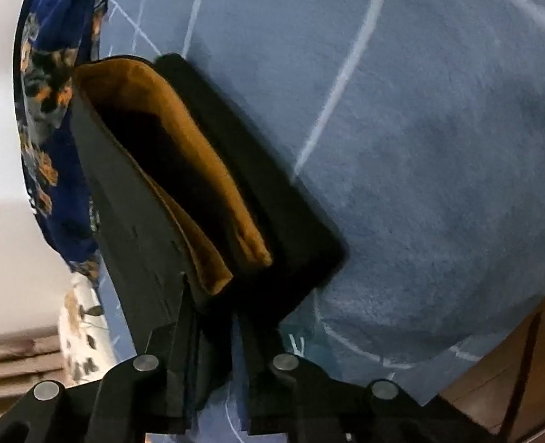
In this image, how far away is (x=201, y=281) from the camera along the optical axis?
10.8 cm

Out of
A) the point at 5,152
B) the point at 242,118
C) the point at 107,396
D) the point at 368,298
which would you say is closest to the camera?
the point at 107,396

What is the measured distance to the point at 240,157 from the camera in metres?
0.136

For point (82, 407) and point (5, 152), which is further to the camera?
point (5, 152)

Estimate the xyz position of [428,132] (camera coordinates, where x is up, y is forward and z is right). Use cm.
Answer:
(2.5, 8.5, 4.6)

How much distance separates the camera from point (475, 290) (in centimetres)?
8.0

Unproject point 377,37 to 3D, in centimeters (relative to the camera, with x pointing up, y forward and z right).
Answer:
(5.8, 8.9, 3.6)

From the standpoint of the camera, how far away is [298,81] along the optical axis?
12.1cm

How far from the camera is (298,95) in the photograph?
12.3 centimetres

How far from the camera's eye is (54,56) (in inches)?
14.57

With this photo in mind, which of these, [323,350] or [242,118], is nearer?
[323,350]

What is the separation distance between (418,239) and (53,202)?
0.664 meters

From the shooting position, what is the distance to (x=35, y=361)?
0.964 metres

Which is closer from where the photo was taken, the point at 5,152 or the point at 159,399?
the point at 159,399

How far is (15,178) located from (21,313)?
2.188 ft

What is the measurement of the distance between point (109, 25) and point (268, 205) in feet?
1.313

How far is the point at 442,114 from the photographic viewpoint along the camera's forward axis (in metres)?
0.080

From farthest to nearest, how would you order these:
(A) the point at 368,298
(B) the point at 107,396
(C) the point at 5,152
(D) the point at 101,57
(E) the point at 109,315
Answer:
(E) the point at 109,315 → (C) the point at 5,152 → (D) the point at 101,57 → (A) the point at 368,298 → (B) the point at 107,396

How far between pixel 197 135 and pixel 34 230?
2.897 feet

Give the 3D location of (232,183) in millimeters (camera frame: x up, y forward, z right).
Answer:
(15, 128, -16)

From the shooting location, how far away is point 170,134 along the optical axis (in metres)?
0.160

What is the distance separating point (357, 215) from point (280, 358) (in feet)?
0.182

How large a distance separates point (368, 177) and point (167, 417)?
3.61 inches
